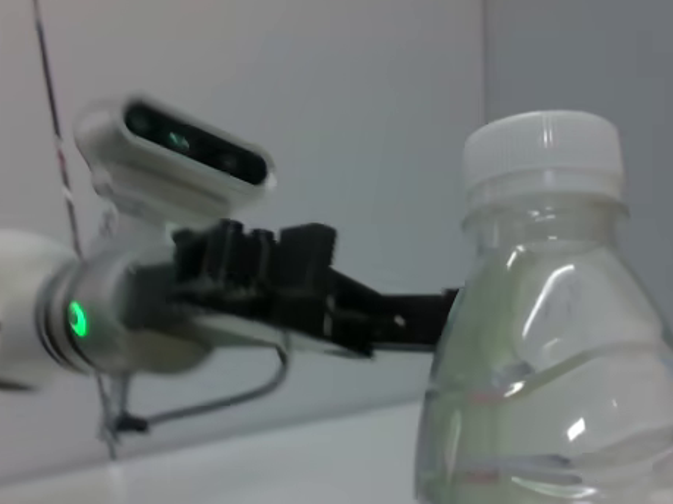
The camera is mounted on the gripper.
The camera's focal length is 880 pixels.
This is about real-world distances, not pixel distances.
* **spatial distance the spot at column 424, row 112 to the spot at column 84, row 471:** 465 mm
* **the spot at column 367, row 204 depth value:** 865 mm
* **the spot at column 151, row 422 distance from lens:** 836 mm
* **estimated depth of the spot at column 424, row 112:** 867 mm
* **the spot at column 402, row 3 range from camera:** 840 mm
